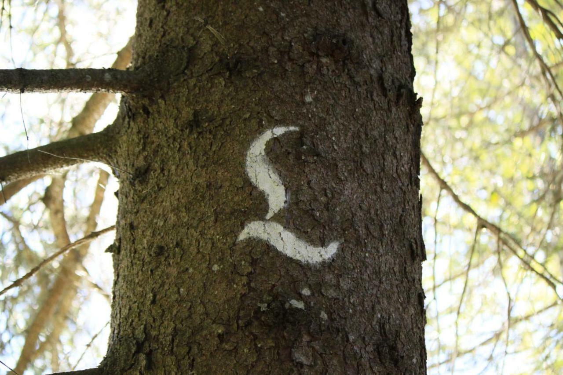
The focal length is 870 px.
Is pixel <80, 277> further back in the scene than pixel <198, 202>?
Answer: Yes.
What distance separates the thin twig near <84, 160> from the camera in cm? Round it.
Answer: Looking through the camera, the thin twig near <84, 160> is about 91 centimeters away.
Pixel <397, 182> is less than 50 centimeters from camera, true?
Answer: No.
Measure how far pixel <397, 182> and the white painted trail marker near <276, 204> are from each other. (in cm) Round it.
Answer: The Euclidean distance from pixel <397, 182> to the white painted trail marker near <276, 204> measures 13 centimeters.
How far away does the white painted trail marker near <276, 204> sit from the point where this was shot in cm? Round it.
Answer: The camera depth at the white painted trail marker near <276, 204> is 79 centimeters.
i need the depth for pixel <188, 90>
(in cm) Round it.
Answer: Pixel <188, 90> appears at a camera distance of 84 centimeters.
